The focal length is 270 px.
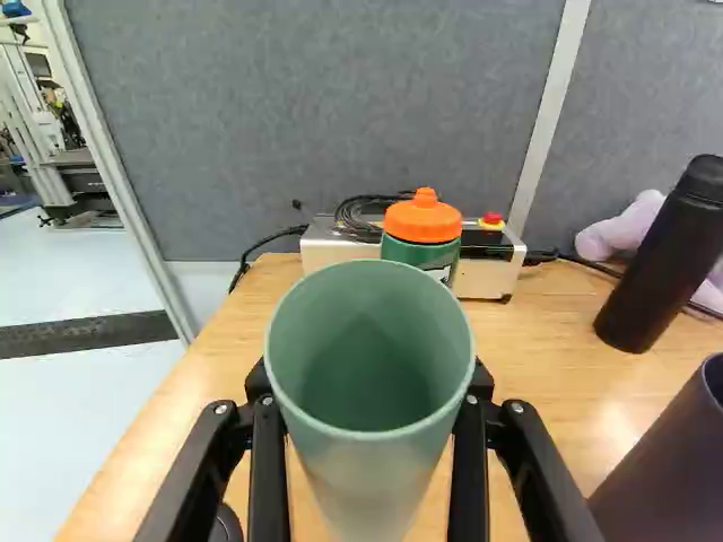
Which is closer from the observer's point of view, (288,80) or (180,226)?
(288,80)

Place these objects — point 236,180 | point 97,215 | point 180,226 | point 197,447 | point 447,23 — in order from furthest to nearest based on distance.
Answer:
point 97,215, point 180,226, point 236,180, point 447,23, point 197,447

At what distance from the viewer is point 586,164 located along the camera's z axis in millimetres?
544

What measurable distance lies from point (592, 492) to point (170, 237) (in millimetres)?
835

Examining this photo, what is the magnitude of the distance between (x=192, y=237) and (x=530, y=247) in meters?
0.81

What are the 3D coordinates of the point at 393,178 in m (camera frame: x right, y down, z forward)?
(0.046, -0.217, 0.568)

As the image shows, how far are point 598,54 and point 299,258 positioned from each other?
656 millimetres

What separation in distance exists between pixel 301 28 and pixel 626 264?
78.4 cm

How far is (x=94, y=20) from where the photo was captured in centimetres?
41.7

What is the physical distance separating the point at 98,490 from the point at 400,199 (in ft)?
1.91

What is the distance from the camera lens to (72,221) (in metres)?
2.56

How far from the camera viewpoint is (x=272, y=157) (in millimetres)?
543

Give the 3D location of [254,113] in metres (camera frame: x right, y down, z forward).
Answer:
(-0.220, -0.316, 0.501)

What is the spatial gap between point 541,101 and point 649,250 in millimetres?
336

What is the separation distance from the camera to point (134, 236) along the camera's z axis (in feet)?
1.96

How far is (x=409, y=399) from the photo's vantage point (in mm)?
168

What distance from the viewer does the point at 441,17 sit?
42.9cm

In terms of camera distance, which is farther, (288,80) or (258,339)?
(288,80)

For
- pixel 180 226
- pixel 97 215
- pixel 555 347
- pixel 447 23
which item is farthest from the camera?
pixel 97 215

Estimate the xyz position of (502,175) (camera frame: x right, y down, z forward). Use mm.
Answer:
(272, -222, 561)

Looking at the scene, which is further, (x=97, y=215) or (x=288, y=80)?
(x=97, y=215)

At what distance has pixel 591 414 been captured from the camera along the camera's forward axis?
29.3 centimetres

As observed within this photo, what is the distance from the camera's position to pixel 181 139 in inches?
20.58
